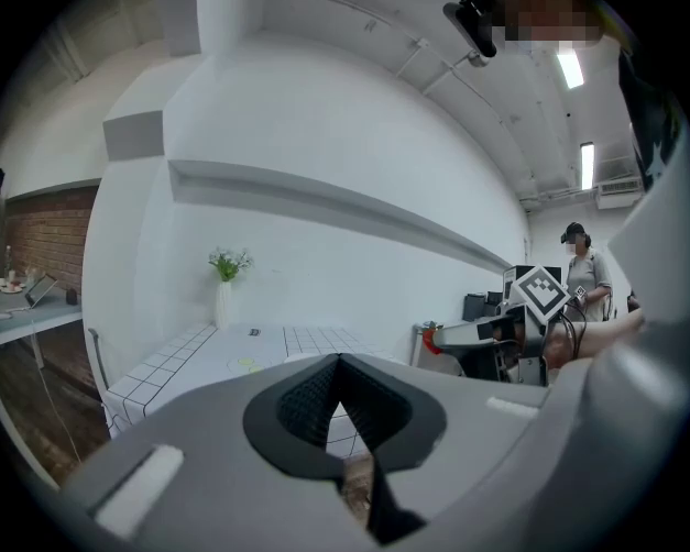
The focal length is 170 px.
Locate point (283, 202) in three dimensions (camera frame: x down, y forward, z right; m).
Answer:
(-0.341, 0.706, -0.285)

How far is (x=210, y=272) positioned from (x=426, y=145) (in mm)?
1502

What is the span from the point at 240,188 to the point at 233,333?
63.0cm

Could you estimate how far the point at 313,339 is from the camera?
2.208ft

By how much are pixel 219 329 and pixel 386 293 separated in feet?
2.819

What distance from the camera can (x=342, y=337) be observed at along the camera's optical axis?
745 millimetres

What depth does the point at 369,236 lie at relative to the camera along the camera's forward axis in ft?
2.934

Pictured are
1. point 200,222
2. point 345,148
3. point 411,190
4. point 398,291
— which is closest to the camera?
point 200,222

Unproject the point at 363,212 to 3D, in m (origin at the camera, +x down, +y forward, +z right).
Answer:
(-0.348, 0.875, 0.103)

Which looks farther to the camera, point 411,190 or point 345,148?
point 411,190

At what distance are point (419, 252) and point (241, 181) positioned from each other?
3.605 ft

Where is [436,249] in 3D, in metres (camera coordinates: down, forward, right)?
(-0.200, 1.134, 0.676)

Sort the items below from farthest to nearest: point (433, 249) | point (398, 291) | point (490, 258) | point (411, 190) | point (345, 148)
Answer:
point (490, 258), point (433, 249), point (398, 291), point (411, 190), point (345, 148)

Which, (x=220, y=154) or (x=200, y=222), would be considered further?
(x=200, y=222)

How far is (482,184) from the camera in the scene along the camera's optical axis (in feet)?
4.244

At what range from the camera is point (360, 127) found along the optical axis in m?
0.711

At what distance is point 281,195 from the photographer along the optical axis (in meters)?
0.700

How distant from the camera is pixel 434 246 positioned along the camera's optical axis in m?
1.122

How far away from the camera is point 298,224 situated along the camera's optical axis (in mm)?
741

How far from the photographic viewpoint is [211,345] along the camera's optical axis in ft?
1.413

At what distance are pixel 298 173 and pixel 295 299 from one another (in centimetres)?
55.0

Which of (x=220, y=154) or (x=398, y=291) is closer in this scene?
(x=220, y=154)

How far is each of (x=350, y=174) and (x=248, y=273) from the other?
25.02 inches
